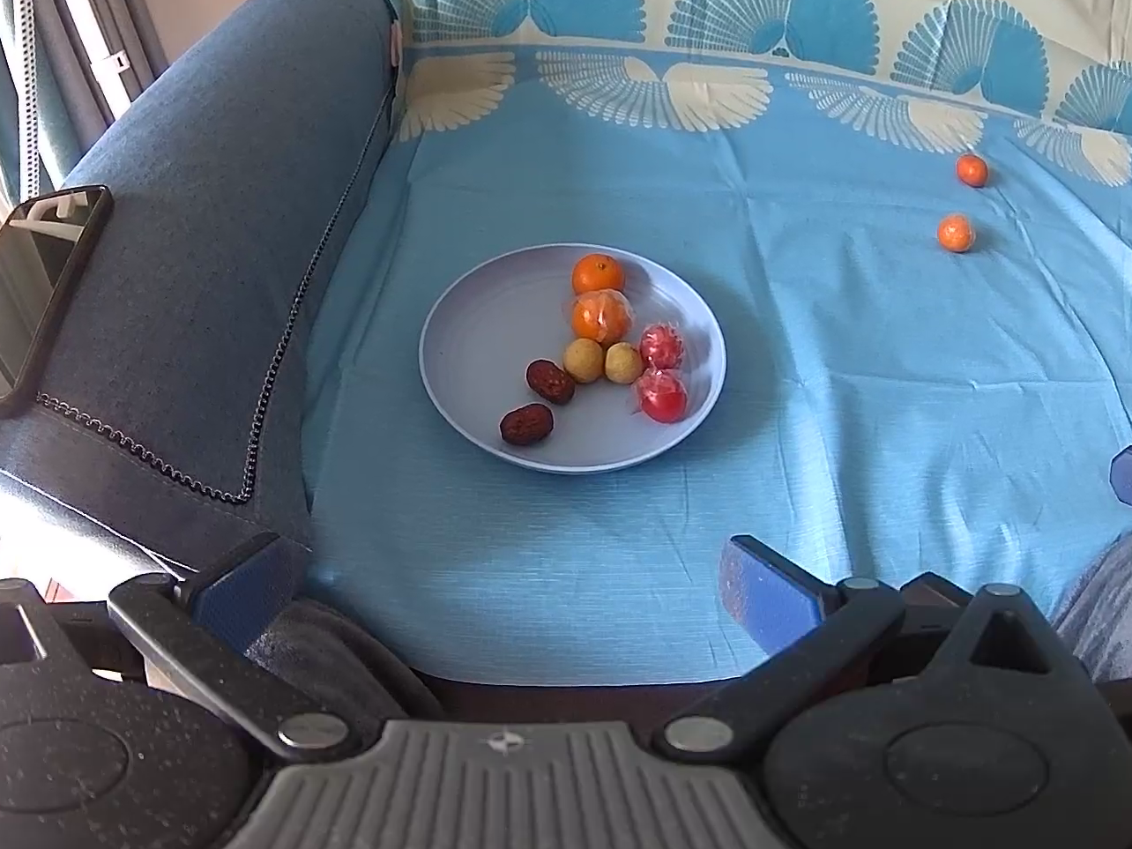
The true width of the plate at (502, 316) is 20.1 cm.
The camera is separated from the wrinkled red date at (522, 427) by 39.4 cm.
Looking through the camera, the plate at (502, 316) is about 46.8 cm away.
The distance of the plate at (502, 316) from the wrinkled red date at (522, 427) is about 10.5 cm.
